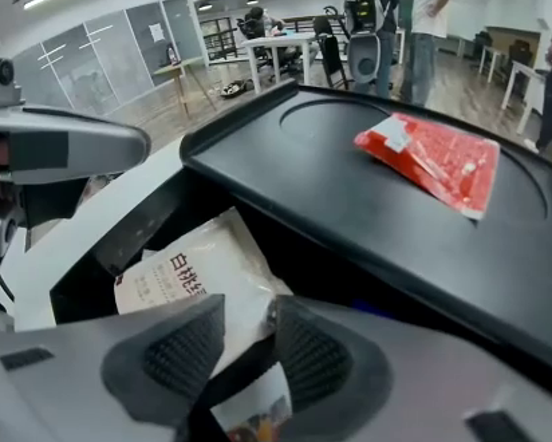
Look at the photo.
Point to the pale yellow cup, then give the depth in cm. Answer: The camera can't see the pale yellow cup from here.
Where in the image do you see a red packet, and how far from the camera (in cm)? Answer: (x=432, y=161), 8.2 cm
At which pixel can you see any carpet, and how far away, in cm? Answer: No carpet in view, so I can't say.
